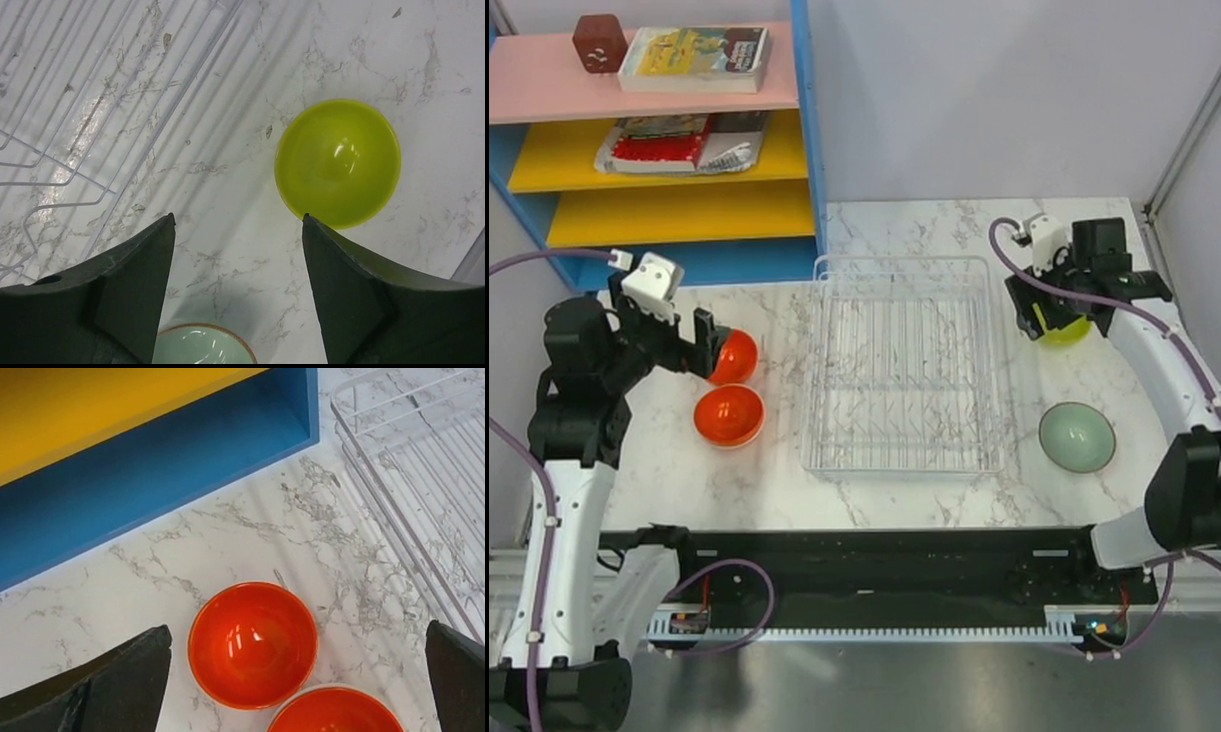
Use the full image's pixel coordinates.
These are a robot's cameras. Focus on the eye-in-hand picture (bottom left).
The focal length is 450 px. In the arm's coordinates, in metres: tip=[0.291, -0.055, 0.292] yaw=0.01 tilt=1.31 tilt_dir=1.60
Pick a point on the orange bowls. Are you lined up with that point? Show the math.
Orange bowls: at (253, 646)
Going straight down, the gripper lands at: (324, 723)
Gap right in the image ~ -0.064 m
Gap up in the image ~ 0.073 m
Image right, in the arm's axes = (cos(yaw), sin(yaw)) = (cos(0.01), sin(0.01)) = (1.000, 0.010)
Image up, in the arm's axes = (-sin(yaw), cos(yaw)) = (-0.010, 1.000)
Move = gap right * image right + gap up * image up = -0.064 * (1.000, 0.010) + 0.073 * (-0.010, 1.000) = (-0.065, 0.072) m
Goal = tip + move = (0.291, -0.055) + (-0.065, 0.072) = (0.226, 0.017) m
Distance to move = sqrt((-0.065)**2 + 0.072**2) = 0.097 m
Lined up (within 0.02 m)? 0.097 >= 0.02, so no
